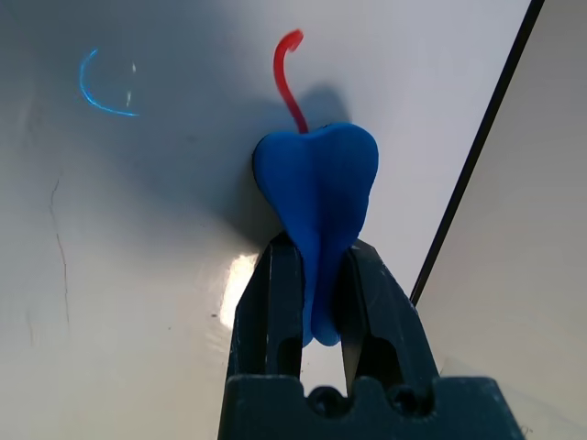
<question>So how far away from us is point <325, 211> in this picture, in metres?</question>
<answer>roughly 0.107 metres</answer>
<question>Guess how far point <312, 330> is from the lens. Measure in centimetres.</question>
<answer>roughly 11.8 centimetres</answer>
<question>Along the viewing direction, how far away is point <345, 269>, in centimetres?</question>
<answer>roughly 10.7 centimetres</answer>
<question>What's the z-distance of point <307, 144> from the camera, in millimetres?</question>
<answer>roughly 102 millimetres</answer>
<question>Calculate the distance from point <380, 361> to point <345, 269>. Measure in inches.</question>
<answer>roughly 1.2 inches</answer>
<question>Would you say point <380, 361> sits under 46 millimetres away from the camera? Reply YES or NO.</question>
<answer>NO</answer>
